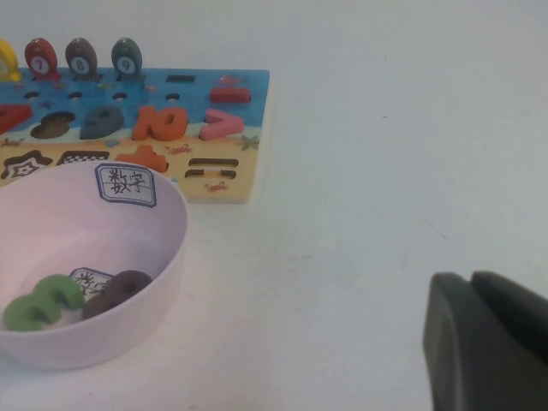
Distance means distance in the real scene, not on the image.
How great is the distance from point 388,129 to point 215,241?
0.172m

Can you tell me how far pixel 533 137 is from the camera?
38.3 cm

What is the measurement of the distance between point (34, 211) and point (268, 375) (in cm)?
16.0

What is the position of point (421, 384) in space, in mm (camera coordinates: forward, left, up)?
(238, -70, -79)

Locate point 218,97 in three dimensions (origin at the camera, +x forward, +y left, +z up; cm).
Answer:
(43.1, 4.0, 9.5)

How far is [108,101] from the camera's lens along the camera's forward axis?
1.442ft

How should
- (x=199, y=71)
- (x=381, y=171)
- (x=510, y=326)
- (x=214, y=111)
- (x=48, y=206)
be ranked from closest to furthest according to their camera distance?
(x=510, y=326) < (x=48, y=206) < (x=381, y=171) < (x=214, y=111) < (x=199, y=71)

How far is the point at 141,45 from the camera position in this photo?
534mm

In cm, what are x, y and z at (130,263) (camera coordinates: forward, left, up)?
(29.5, 7.8, -3.0)

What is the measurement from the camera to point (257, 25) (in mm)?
564

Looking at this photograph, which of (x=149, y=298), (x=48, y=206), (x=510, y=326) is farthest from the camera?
(x=48, y=206)

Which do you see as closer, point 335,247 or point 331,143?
point 335,247

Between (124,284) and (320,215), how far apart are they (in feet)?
0.418

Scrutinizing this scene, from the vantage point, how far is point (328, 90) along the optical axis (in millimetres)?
449

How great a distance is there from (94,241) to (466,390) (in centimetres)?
26.9

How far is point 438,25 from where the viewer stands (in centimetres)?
54.5

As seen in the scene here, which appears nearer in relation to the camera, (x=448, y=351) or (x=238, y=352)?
(x=448, y=351)

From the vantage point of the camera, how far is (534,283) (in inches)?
11.00

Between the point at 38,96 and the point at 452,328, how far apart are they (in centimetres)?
44.3

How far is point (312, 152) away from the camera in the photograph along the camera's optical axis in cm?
37.9

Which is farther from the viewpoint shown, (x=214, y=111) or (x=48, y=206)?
(x=214, y=111)

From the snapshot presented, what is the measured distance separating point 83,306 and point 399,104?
0.293 meters

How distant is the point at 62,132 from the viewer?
0.406 meters
